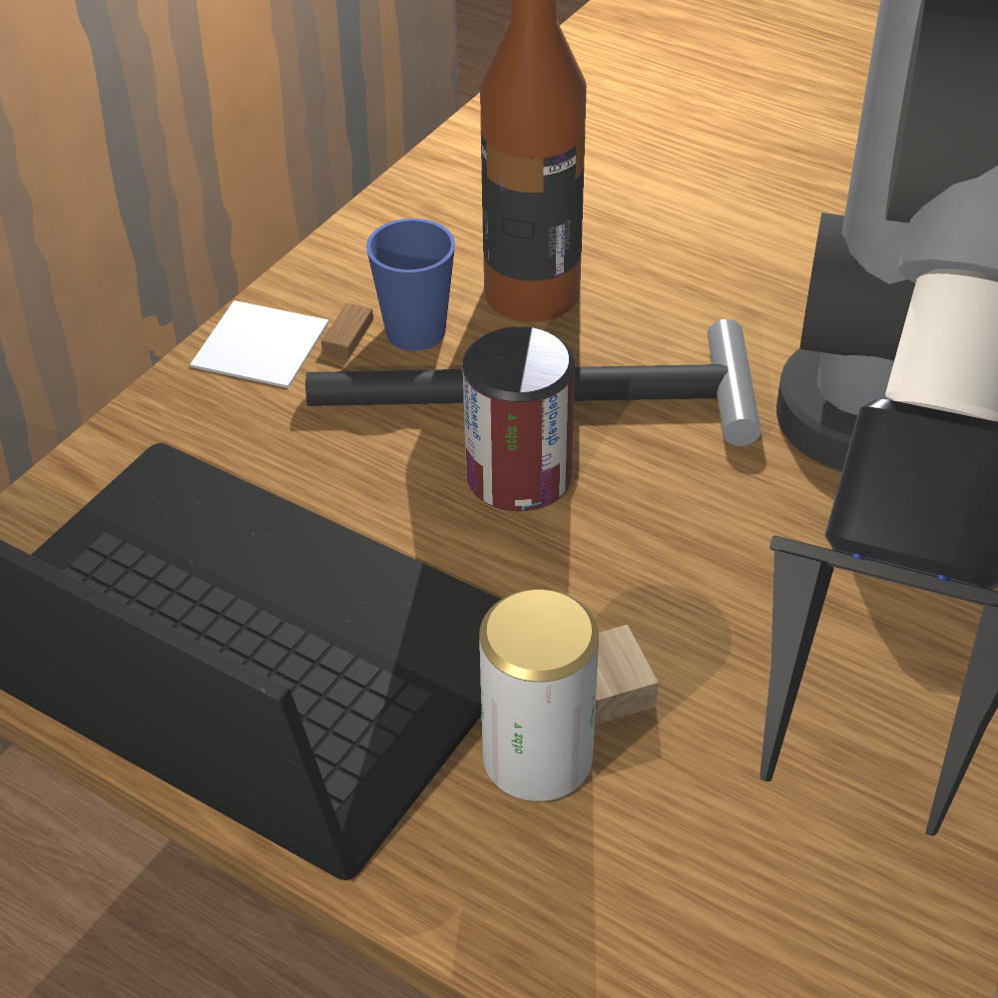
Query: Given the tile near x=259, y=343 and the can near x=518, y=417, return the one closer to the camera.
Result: The can
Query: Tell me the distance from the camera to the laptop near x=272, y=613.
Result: Approximately 107.9 centimeters
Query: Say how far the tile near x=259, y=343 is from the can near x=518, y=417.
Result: Approximately 28.1 centimeters
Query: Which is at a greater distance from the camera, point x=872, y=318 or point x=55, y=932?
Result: Point x=55, y=932
